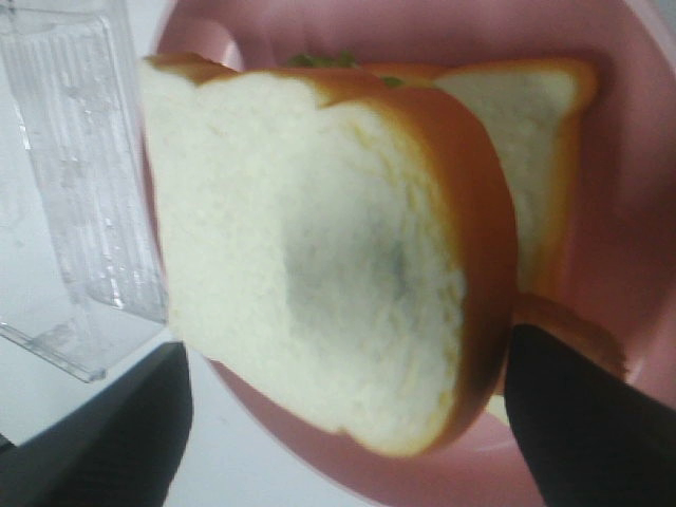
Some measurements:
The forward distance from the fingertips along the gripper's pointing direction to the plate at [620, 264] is 1.4 inches.
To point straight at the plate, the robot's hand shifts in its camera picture up.
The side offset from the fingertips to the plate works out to 2.8 inches right.
